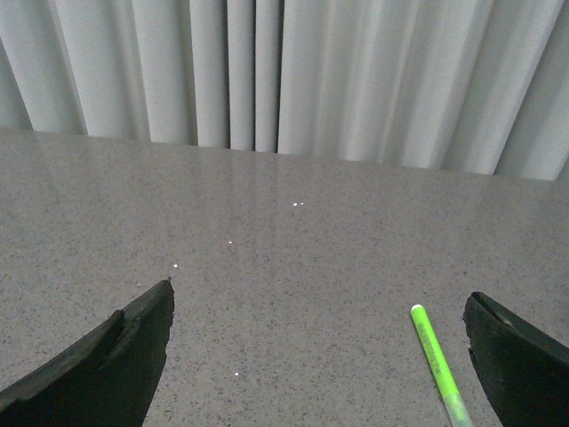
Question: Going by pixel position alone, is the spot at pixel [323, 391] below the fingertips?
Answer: yes

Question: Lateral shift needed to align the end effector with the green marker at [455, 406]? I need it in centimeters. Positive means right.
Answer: 13.1

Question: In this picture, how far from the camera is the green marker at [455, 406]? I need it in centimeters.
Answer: 28.6

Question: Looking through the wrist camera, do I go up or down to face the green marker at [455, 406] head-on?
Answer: down

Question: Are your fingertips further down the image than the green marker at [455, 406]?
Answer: no

